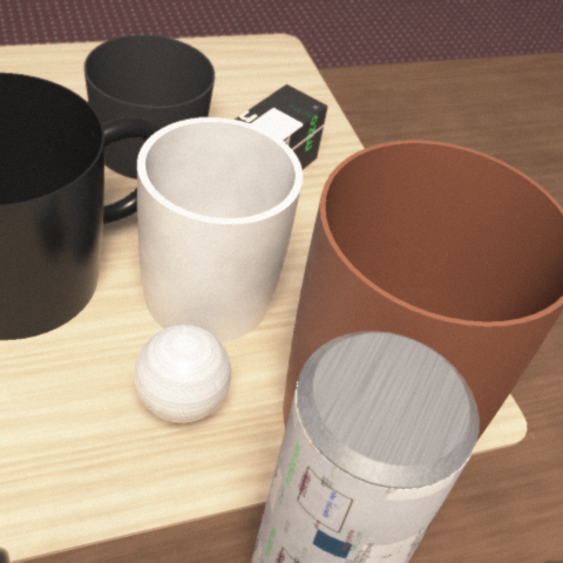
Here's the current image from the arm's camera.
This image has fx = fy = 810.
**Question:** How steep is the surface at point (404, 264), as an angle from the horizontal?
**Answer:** 88 degrees.

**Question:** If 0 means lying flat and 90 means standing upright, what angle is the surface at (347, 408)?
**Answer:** 0 degrees.

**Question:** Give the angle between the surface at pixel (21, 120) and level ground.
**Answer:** 88 degrees.

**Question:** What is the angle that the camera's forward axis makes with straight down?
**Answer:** 44 degrees.

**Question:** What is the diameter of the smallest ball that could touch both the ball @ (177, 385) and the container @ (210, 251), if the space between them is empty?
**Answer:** 1.1 cm.

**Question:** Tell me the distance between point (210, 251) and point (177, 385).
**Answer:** 5.8 cm.

